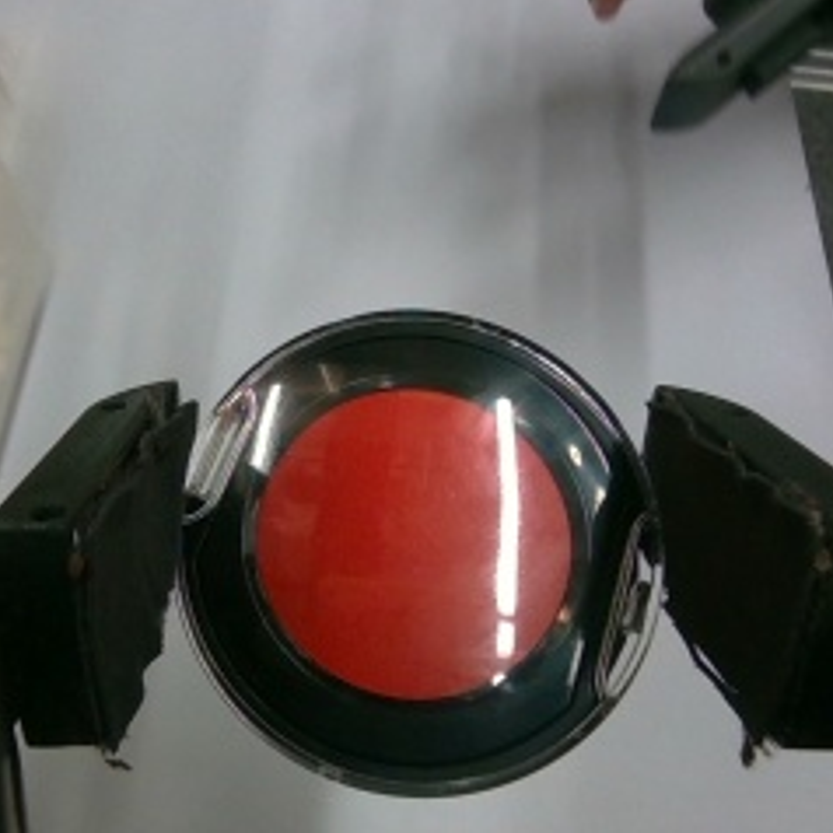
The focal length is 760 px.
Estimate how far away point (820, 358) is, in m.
0.267
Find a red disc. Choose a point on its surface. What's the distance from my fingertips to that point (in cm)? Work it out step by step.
Where the fingertips would meet: pixel (407, 463), depth ≈ 11.4 cm
Red disc: pixel (411, 523), depth ≈ 8.2 cm
Ahead = object depth − fingertip depth = 8.2 − 11.4 = -3.2 cm
Right of the fingertips ≈ -0.2 cm
Down from the fingertips ≈ 0.4 cm
Straight-line distance = √(ahead² + right² + down²) = √((-3.2)² + (-0.2)² + 0.4²) = 3.2 cm
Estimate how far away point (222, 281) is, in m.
0.283
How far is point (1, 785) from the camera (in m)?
0.047
